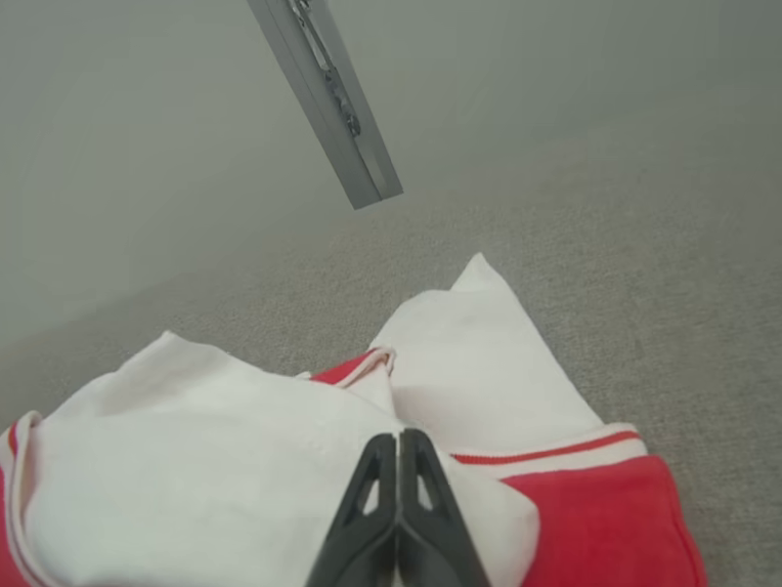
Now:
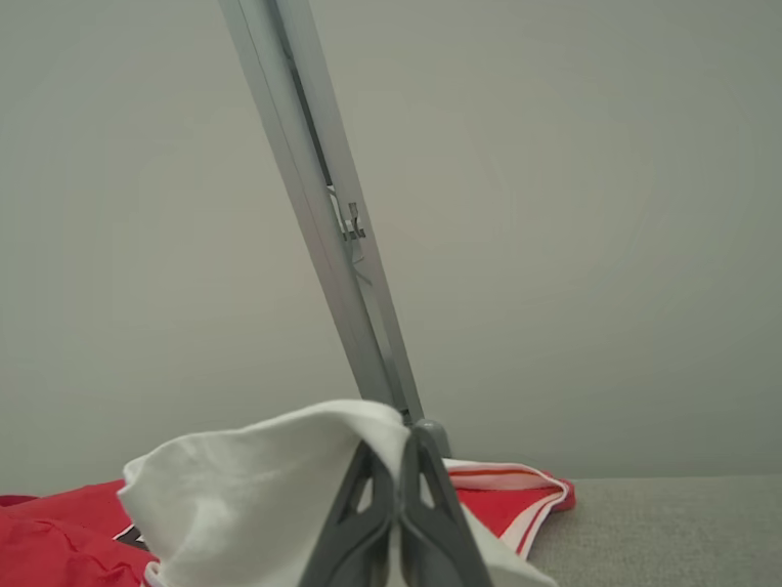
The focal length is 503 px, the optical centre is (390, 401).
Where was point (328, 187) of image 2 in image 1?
out of view
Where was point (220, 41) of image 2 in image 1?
out of view
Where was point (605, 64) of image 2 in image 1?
out of view
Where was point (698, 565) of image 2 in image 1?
[595, 137]
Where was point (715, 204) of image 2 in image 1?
out of view
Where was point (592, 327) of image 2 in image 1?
[508, 43]
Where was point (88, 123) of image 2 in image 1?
out of view
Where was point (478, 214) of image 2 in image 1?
out of view
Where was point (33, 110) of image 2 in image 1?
out of view
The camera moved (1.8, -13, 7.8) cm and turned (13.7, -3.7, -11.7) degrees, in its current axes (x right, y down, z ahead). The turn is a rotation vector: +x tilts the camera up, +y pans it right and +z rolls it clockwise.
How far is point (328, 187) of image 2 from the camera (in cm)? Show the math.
Same point in image 1: out of view, so can't triangulate
Estimated depth ~ 48.0 cm
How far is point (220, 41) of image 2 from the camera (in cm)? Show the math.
Same point in image 1: out of view, so can't triangulate
Estimated depth ~ 43.4 cm
